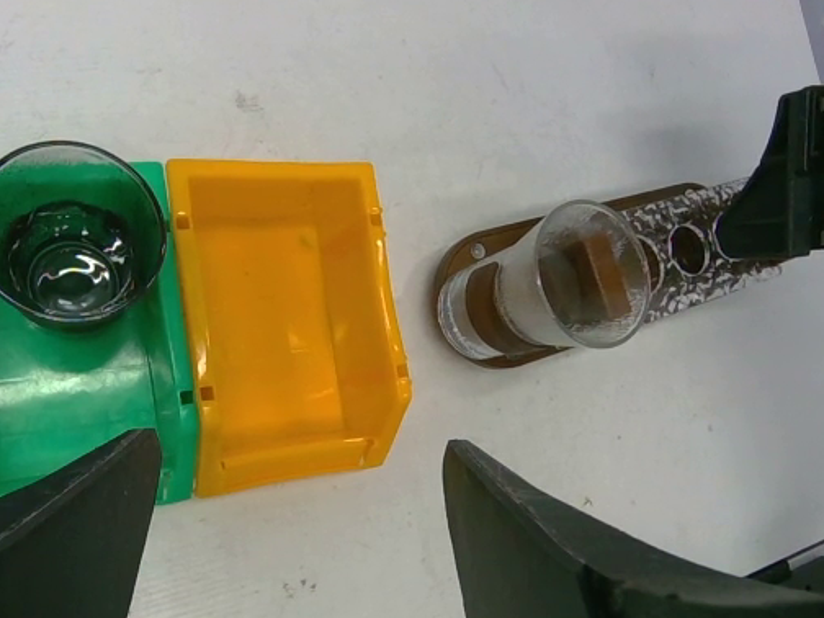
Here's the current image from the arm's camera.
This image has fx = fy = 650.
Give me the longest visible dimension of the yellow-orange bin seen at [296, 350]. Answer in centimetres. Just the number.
17.8
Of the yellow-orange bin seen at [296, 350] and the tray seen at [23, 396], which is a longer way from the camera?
yellow-orange bin
